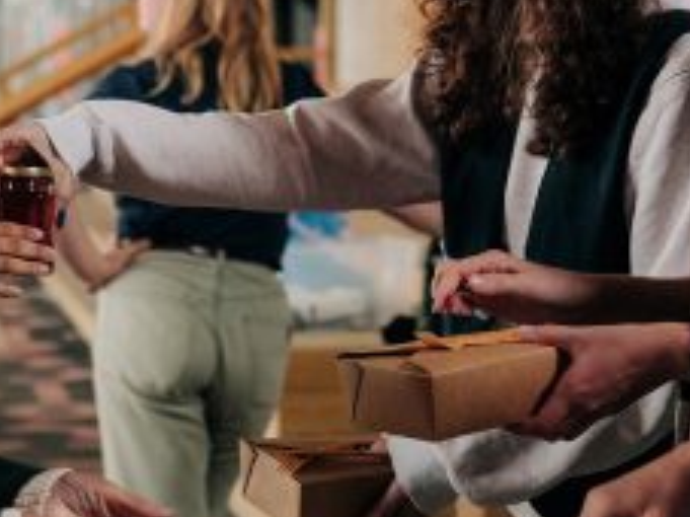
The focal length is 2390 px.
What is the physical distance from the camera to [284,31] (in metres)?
13.6

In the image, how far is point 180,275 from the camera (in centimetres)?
558

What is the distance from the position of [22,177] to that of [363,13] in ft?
31.4

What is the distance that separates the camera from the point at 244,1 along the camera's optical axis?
5506 millimetres

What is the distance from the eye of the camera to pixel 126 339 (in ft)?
18.5

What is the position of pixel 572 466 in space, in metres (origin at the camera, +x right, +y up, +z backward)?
(0.27, -0.24, -2.82)

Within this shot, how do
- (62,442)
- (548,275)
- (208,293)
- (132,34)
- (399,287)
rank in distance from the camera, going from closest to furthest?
(548,275)
(208,293)
(399,287)
(62,442)
(132,34)

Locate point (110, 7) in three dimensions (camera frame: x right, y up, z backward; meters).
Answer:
(-1.28, 1.37, -13.02)

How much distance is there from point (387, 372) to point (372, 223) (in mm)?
6039

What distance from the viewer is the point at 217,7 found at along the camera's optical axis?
5484mm

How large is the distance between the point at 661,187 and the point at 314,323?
13.9 feet

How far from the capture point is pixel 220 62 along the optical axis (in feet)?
18.0

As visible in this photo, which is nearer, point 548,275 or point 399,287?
point 548,275

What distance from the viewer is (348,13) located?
41.2 ft

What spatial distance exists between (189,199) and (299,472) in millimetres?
487

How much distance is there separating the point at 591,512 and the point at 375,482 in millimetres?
693

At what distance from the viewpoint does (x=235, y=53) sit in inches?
216

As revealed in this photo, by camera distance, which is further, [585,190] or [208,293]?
[208,293]

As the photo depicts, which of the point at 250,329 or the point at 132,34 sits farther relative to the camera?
the point at 132,34

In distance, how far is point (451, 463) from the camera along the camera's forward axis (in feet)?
9.31

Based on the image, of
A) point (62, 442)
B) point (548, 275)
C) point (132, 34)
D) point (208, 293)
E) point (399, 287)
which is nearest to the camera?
point (548, 275)

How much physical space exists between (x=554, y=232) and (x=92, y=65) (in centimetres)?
970

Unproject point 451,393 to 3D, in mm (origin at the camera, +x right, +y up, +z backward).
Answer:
(105, -134, -2369)
